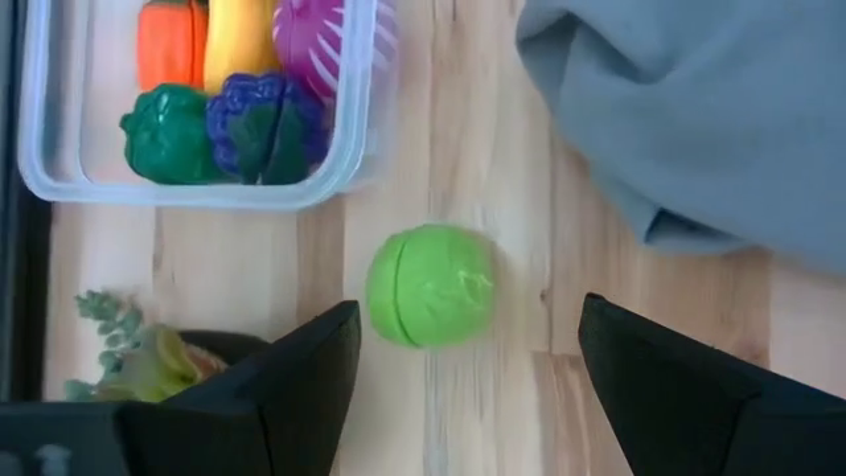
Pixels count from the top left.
A gripper closing on the green ball at (430, 286) needs an opening of about five centimetres.
